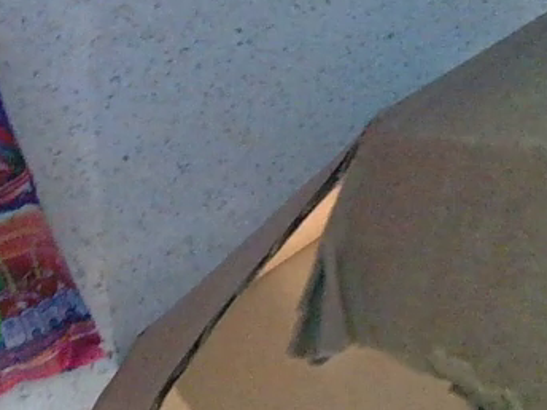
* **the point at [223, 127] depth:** 33.2 cm
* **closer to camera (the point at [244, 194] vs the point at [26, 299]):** The point at [26, 299]
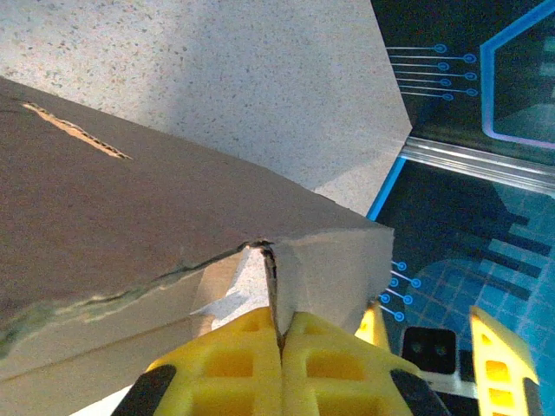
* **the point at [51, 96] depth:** 23.4 cm
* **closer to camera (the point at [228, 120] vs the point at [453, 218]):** The point at [228, 120]
